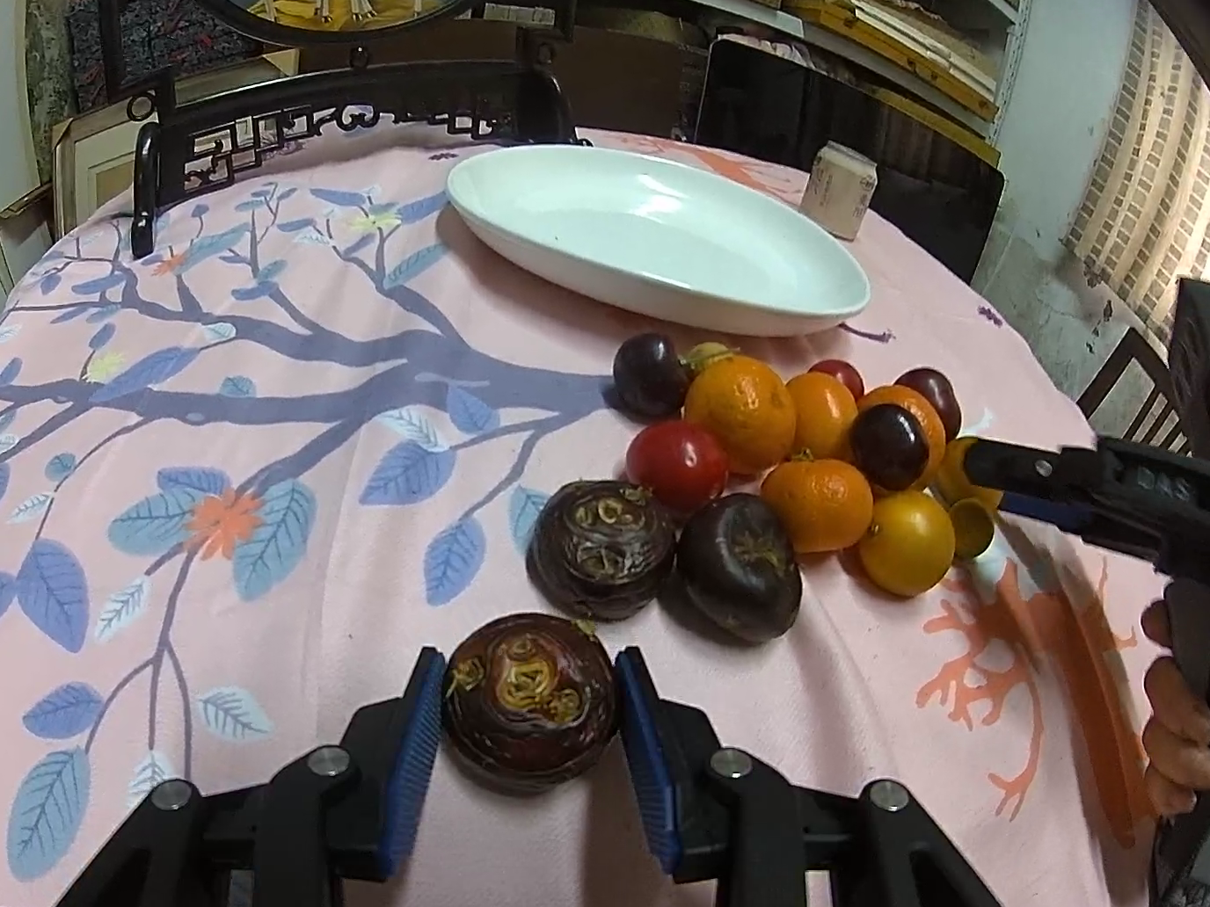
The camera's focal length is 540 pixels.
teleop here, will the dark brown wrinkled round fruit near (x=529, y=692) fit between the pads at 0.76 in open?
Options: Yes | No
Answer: No
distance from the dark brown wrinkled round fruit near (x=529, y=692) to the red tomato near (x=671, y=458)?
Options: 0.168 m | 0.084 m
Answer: 0.084 m
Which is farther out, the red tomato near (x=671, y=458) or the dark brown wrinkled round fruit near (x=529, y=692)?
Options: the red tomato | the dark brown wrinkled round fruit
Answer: the red tomato
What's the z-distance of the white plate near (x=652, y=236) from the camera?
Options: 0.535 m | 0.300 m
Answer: 0.300 m
